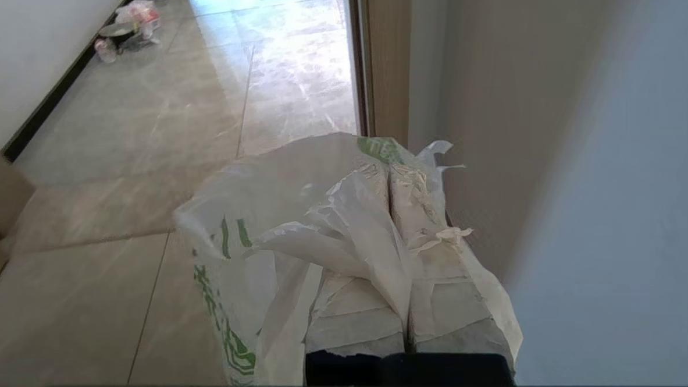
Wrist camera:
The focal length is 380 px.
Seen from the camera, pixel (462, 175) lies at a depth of 0.704 m.
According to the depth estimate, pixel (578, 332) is 0.402 m from the camera.
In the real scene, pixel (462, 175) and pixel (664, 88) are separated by 0.451 m, point to point.
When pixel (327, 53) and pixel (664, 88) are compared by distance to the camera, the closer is pixel (664, 88).
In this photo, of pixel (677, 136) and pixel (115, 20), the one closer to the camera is pixel (677, 136).
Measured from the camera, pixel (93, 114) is 1.424 m away.
